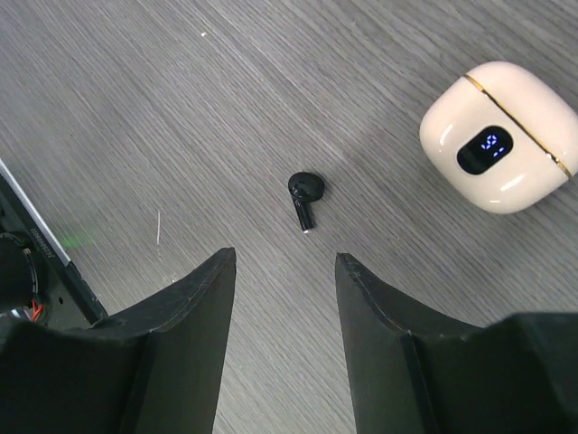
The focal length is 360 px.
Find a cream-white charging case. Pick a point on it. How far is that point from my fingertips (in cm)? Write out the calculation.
Where the fingertips would meet: pixel (283, 259), depth: about 14.9 cm
Cream-white charging case: pixel (498, 135), depth: about 12.3 cm
Ahead = object depth - fingertip depth = 12.3 - 14.9 = -2.6 cm
Right of the fingertips: about 7.6 cm
Down from the fingertips: about -4.6 cm
Straight-line distance = sqrt(ahead^2 + right^2 + down^2) = sqrt((-2.6)^2 + 7.6^2 + (-4.6)^2) = 9.3 cm
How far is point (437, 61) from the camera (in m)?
0.148
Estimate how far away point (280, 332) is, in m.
0.208
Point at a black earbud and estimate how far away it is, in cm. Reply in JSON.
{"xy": [305, 185], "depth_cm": 17.4}
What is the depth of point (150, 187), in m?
0.237
